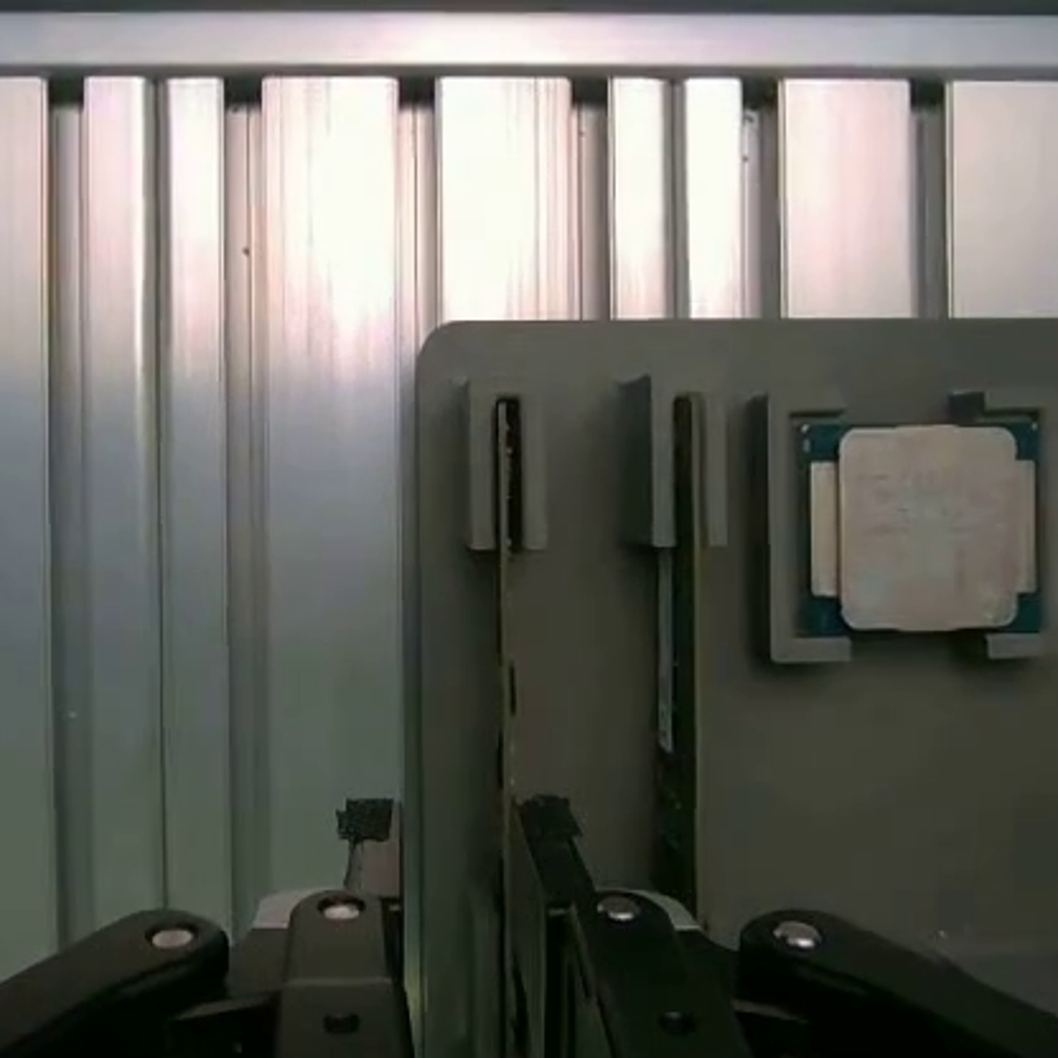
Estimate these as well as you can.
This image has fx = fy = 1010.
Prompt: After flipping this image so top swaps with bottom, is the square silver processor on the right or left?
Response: Right

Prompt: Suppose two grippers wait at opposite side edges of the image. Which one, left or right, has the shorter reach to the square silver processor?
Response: Right

